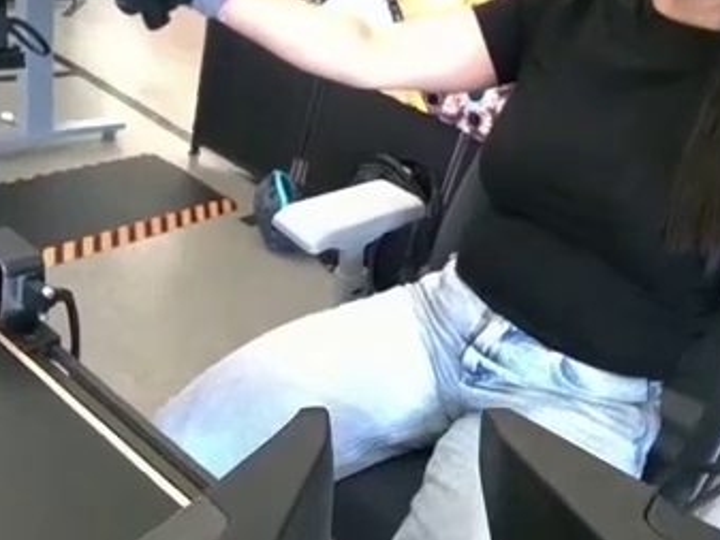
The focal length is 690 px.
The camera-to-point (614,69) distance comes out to 757 millimetres.
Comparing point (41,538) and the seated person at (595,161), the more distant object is the seated person at (595,161).
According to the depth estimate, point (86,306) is 1929 millimetres from the camera.
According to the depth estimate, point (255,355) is 841 millimetres from the camera.
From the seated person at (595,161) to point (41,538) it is 646 millimetres.
